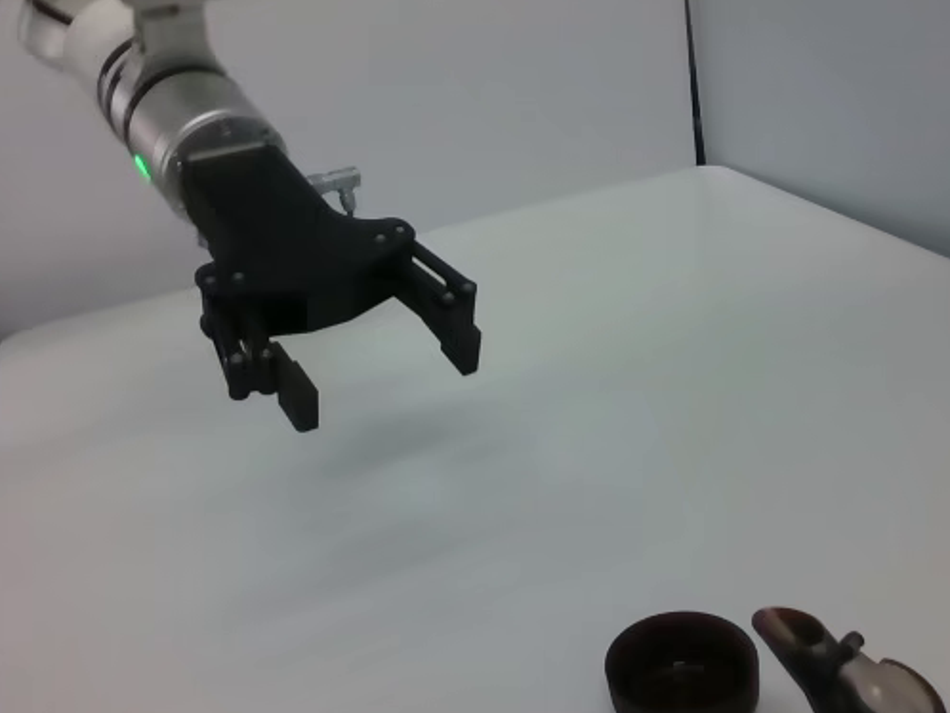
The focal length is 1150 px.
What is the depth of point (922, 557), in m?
0.466
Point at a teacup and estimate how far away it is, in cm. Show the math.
Location: (681, 677)
Edges: (609, 686), (758, 686)
Size in the image = 758 - 609 = 149 px
Physical size ≈ 4.9 cm
Distance from the camera = focal length * physical size / size in the image = 1150 * 4.9 / 149 = 37.8 cm
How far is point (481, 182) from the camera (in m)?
0.932
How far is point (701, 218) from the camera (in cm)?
87.1
